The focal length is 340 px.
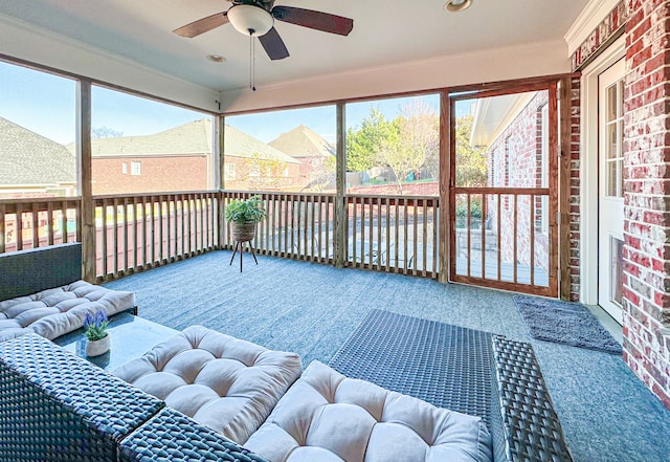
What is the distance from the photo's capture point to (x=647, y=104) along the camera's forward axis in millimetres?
1938

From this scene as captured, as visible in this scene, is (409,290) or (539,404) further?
(409,290)

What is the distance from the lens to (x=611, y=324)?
2.76 m

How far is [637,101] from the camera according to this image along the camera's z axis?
2057 mm

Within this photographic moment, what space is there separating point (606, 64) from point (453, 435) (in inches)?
130

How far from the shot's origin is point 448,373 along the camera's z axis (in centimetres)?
193

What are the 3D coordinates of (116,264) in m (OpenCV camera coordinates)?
(-2.59, 0.40, 4.05)

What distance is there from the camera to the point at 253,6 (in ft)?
7.07

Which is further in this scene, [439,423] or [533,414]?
[439,423]

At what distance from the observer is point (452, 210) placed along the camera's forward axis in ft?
13.0

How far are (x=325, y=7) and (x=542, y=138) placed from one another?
8.22 feet

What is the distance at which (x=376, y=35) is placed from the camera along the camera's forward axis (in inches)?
129

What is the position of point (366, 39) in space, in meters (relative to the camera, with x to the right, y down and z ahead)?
(0.31, -1.89, 3.37)

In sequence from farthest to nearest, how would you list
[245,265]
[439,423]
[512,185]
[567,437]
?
[245,265] > [512,185] > [567,437] > [439,423]

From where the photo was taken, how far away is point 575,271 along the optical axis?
3.36 meters

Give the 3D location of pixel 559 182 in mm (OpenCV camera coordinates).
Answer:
(2212, -474, 3365)

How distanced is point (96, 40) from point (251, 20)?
229 centimetres

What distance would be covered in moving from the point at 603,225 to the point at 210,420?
348 centimetres

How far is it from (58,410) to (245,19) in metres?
2.26

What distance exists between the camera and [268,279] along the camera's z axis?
4.05 metres

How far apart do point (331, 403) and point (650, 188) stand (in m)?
2.09

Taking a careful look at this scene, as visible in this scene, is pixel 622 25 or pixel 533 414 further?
pixel 622 25

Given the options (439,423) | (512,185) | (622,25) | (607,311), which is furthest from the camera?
(512,185)
